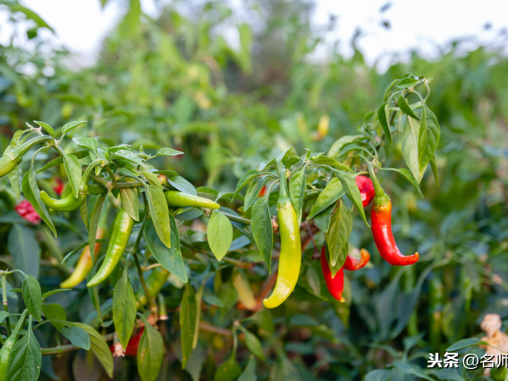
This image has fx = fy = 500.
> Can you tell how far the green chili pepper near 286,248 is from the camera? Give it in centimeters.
42.3 centimeters
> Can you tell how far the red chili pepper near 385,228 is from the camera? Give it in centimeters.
46.5 centimeters
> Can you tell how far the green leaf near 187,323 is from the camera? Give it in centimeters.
51.7 centimeters
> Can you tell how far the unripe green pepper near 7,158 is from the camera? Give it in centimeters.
38.9 centimeters
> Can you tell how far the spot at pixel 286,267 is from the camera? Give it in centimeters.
42.9 centimeters
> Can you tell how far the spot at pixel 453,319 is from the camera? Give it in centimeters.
69.6 centimeters
